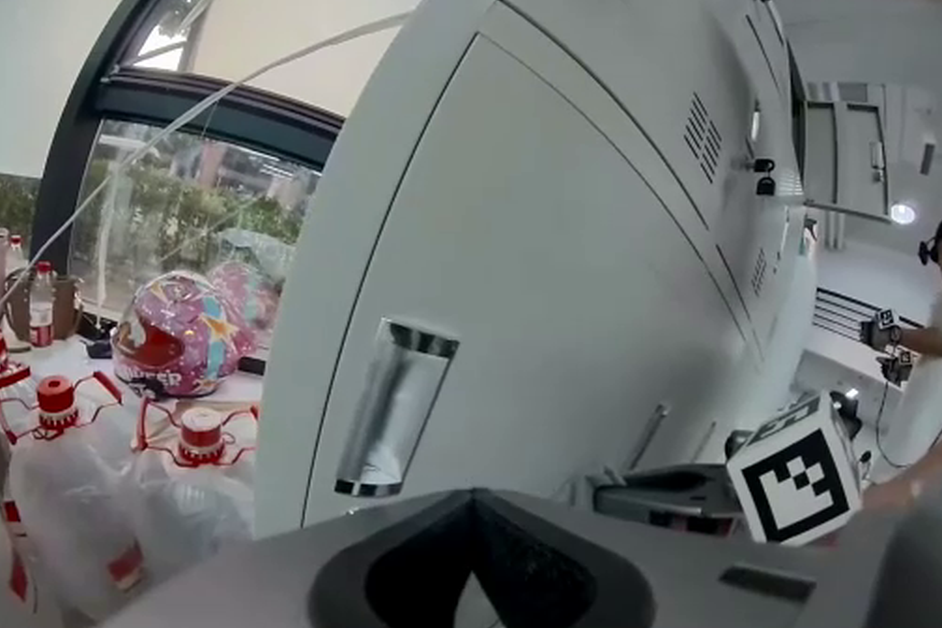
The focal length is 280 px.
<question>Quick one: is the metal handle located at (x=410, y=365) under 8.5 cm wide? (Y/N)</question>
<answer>Y</answer>
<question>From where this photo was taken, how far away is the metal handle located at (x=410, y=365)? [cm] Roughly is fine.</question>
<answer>14</answer>
